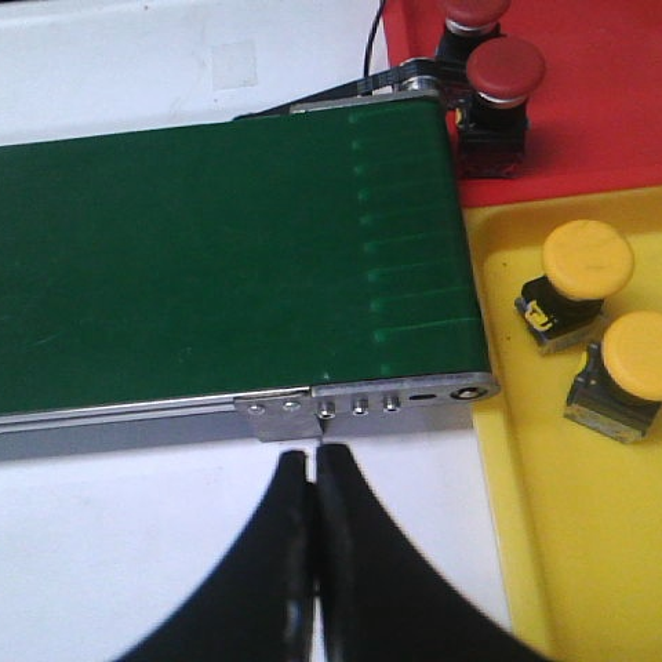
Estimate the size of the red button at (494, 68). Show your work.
Real span ~ 3.7 cm
Edges: (466, 68), (545, 68)
Span in the image = 545 - 466 = 79 px
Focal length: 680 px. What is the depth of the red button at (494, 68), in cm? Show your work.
Depth = focal length * real span / span in the image = 680 * 3.7 / 79 = 31.8 cm
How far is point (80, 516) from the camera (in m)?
0.348
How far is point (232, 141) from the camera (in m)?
0.346
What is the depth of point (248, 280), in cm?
31.3
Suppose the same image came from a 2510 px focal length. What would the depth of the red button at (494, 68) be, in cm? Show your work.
Depth = focal length * real span / span in the image = 2510 * 3.7 / 79 = 117.6 cm
